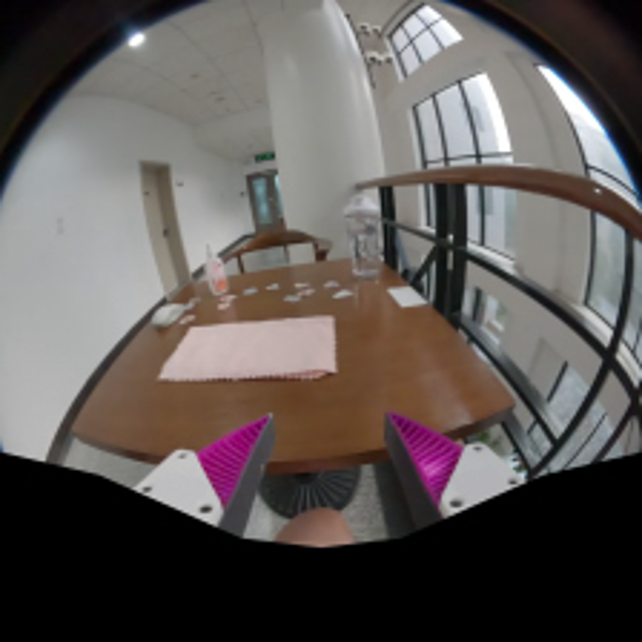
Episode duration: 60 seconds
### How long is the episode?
The episode lasts 60 seconds.

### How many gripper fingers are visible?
Two gripper fingers are visible.

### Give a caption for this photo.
A robot gripper faces a wooden table with a folded pink cloth and small scattered pieces beside a railing.

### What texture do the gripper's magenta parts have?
They have a ridged texture of parallel lines.

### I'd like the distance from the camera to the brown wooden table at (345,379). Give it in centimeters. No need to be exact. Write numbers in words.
Thirty-two centimetres.

